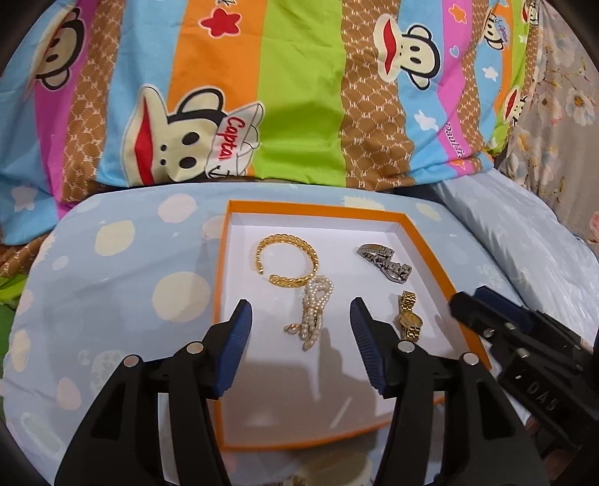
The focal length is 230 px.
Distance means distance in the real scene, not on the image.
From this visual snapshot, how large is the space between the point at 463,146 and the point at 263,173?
0.505m

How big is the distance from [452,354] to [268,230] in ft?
0.727

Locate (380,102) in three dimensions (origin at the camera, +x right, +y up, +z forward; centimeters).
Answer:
(15.2, 26.2, 35.3)

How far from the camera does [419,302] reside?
0.662 feet

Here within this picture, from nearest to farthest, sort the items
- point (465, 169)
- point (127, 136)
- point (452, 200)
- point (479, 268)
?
point (127, 136) < point (479, 268) < point (452, 200) < point (465, 169)

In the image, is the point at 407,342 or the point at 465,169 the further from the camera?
the point at 465,169

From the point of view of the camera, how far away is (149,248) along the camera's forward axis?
0.616ft

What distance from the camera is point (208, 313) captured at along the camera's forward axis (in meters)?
0.159

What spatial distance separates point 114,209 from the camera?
0.705ft

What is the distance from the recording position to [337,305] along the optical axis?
18.6 cm

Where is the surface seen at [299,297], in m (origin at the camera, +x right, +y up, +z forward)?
(0.000, -0.044, 0.186)

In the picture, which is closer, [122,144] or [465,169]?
[122,144]

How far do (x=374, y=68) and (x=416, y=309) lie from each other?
430 mm

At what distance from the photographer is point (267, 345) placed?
0.151 metres

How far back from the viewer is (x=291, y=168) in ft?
1.110

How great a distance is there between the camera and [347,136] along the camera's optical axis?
0.348 meters

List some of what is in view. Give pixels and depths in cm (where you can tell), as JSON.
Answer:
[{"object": "gold bangle", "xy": [286, 260]}, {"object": "silver watch", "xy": [386, 260], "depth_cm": 21.9}, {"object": "gold watch", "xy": [408, 317], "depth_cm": 17.6}, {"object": "orange-rimmed white box", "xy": [221, 269], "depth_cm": 16.5}, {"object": "striped cartoon-monkey quilt", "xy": [300, 93], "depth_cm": 29.9}, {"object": "pearl bracelet", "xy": [315, 314]}]

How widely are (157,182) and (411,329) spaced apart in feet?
1.173
